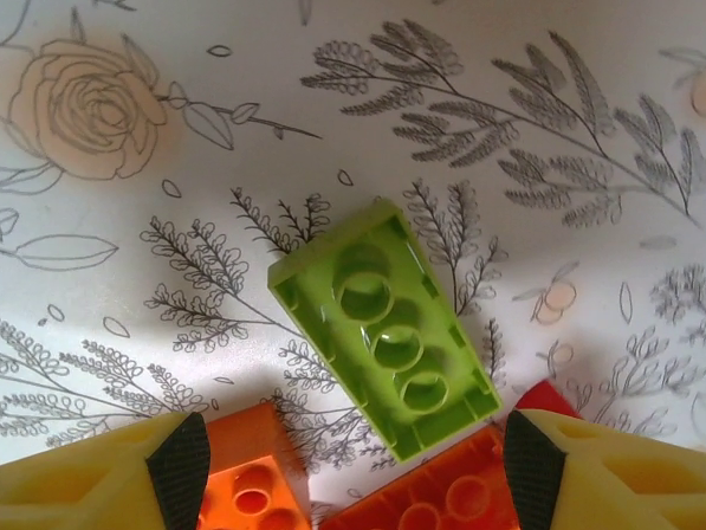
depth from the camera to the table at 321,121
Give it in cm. 9.8 cm
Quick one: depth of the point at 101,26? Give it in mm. 84 mm
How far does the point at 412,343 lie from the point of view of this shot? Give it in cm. 11.3 cm
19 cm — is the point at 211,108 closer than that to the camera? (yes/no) yes
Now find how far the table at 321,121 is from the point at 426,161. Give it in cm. 2.6 cm
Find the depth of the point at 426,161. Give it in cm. 10.5 cm
